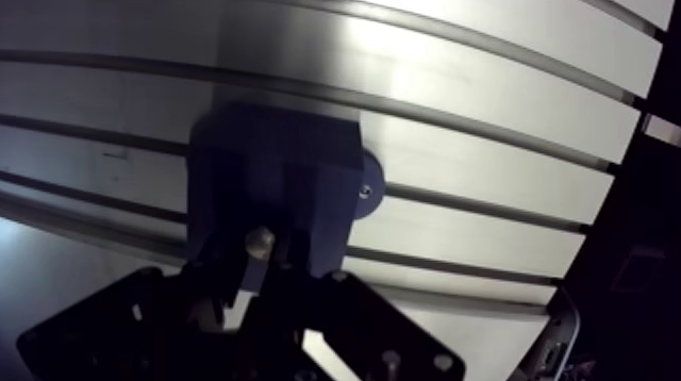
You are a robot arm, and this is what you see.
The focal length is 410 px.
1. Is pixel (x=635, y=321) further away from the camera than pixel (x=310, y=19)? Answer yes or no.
Yes.
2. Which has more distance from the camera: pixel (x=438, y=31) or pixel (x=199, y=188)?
Pixel (x=438, y=31).
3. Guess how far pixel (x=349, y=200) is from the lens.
17.2 cm.
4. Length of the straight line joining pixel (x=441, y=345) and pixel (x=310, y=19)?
17.1 cm.
